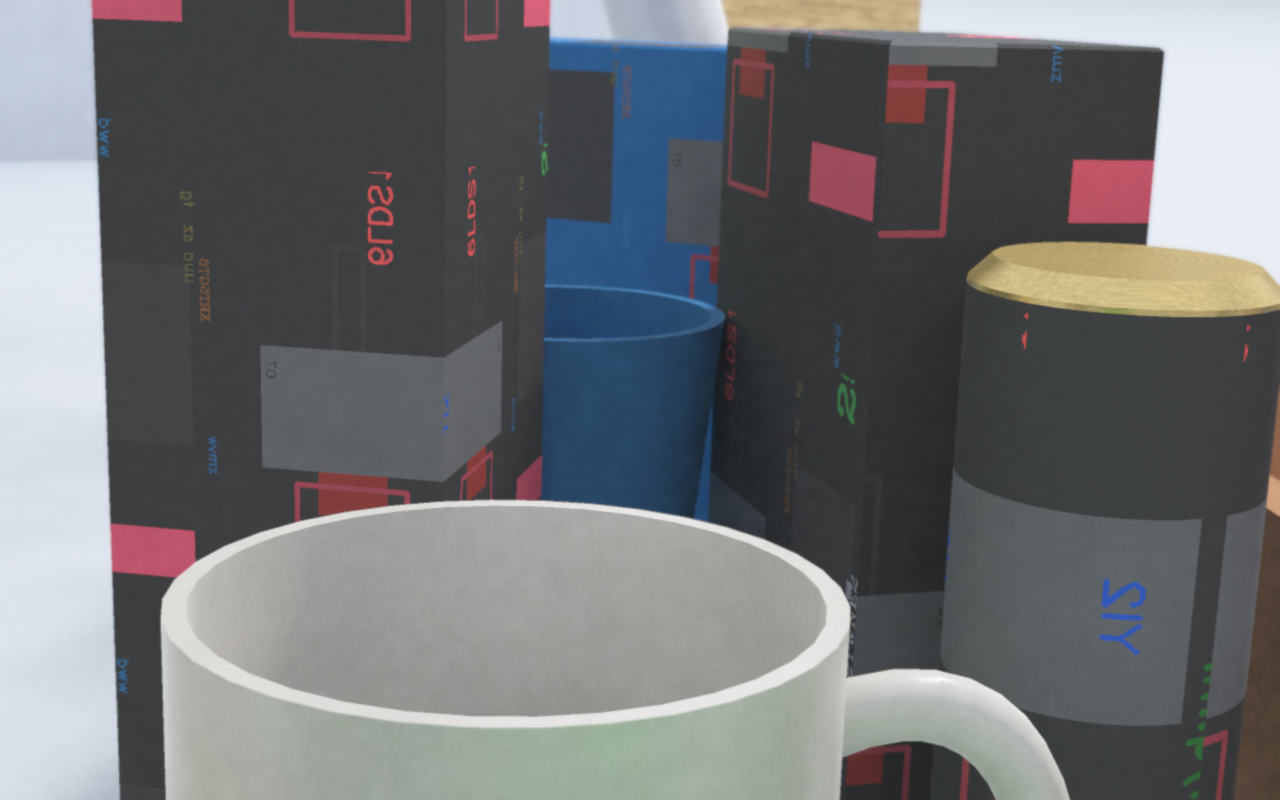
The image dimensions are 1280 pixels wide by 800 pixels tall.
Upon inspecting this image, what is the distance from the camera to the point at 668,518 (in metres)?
0.273

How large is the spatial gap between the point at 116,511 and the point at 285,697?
14.0 cm

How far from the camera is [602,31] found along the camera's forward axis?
1.954 m

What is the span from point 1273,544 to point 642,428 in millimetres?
135

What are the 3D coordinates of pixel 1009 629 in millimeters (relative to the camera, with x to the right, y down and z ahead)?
(62, 38, 304)

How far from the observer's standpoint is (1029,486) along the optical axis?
0.976 ft

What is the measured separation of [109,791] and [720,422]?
0.535 ft

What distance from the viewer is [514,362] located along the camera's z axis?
358 mm

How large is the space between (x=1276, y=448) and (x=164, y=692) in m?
0.486

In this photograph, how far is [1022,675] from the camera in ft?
0.996

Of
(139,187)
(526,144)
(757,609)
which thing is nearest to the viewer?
(757,609)

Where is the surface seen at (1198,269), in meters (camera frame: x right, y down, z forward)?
(0.093, -0.022, 0.301)

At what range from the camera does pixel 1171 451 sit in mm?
289

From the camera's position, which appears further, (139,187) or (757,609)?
(139,187)

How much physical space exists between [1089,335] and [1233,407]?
0.087 ft

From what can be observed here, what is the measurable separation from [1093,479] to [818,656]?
0.092m

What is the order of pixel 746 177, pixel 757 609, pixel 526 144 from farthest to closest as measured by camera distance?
pixel 746 177, pixel 526 144, pixel 757 609

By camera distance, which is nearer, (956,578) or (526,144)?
(956,578)

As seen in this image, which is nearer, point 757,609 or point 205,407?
point 757,609

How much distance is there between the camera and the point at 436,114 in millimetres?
302

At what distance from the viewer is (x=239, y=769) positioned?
0.206 meters

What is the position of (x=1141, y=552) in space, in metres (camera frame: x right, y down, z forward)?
(0.081, 0.025, 0.293)

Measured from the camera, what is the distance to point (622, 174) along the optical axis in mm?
496
